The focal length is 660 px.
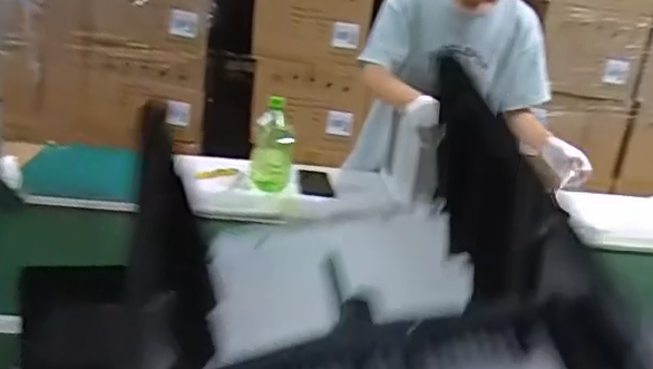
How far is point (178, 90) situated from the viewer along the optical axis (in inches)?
102.66

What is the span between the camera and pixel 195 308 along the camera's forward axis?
38.1 centimetres

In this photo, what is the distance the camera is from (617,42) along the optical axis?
2682mm

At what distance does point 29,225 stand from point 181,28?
136.9 centimetres

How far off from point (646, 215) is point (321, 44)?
1389mm

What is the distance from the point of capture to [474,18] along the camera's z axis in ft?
4.916

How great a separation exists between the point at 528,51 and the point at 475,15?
0.172 metres

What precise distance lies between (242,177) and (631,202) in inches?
38.21

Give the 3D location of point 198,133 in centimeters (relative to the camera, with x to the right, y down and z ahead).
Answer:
(-52.3, -21.0, 272.4)

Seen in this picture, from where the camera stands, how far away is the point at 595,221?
1.511 metres

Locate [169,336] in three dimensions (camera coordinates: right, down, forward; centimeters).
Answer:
(-7.3, 7.1, 31.0)

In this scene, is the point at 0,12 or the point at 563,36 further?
the point at 563,36

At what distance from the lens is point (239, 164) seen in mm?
1511

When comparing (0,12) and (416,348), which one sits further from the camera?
(0,12)

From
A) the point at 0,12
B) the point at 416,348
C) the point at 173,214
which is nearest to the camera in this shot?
the point at 416,348

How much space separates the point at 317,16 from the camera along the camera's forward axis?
2.471 meters

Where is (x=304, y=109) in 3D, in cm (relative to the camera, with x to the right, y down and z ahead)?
(-8.7, -29.8, 265.4)

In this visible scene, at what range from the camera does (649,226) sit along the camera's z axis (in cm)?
153.1

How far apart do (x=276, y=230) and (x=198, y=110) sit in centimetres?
225.6

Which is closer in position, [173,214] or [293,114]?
[173,214]

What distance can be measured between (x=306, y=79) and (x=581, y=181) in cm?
140.1

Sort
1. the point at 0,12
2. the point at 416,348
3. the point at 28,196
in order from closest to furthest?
the point at 416,348
the point at 28,196
the point at 0,12

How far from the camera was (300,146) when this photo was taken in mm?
2720
